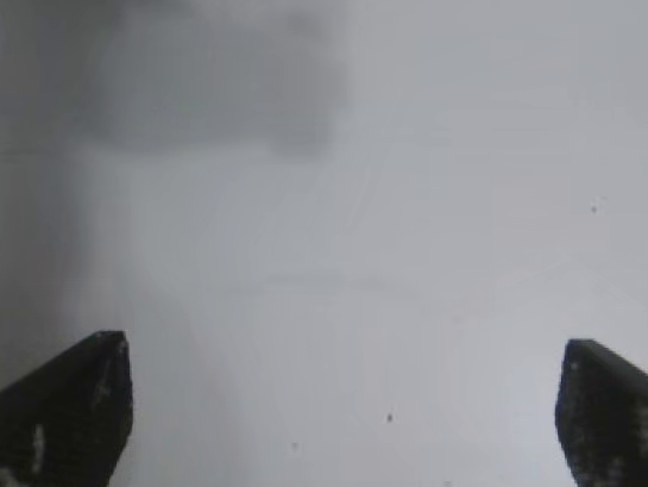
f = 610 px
Query: How long would a straight line from pixel [532, 156] to pixel [505, 414] be?
A: 5.5 cm
B: 25.5 cm
C: 2.5 cm
D: 11.8 cm
Result: D
Query: Using depth, how far is pixel [219, 150] from pixel [478, 356]?
A: 15.1 cm
B: 24.3 cm
C: 38.9 cm
Result: A
Query: how far apart pixel [434, 123] and pixel [272, 399]
A: 21.4 cm
B: 14.7 cm
Result: B
Query: Can you tell how far pixel [219, 150] is from the camera?
A: 27.9 cm
B: 40.6 cm
Result: A
Query: Does pixel [478, 356] fall at a range of less than 10 cm from the camera?
A: No
B: Yes
Result: A
Query: Where along the depth axis is pixel [463, 85], counting from the camera?
A: 26.8 cm
B: 5.2 cm
C: 9.0 cm
D: 15.6 cm
Result: A
Query: I want to know how far pixel [505, 414] is from the camera.
A: 15.0 cm
B: 28.2 cm
C: 52.8 cm
D: 99.2 cm
Result: B
